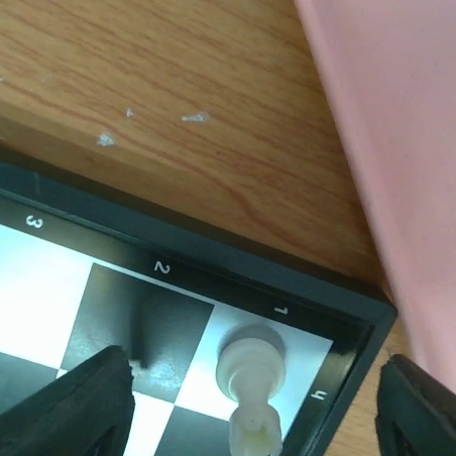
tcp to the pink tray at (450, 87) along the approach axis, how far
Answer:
1.5in
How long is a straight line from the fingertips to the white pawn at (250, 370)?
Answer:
0.1in
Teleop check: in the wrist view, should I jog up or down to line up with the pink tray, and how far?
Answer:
up 2.4in
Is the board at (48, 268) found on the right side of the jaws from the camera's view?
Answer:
nope
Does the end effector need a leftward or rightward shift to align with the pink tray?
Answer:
right
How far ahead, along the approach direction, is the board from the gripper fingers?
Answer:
0.4in
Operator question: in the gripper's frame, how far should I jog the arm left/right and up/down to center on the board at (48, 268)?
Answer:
left 2.0in and up 0.9in
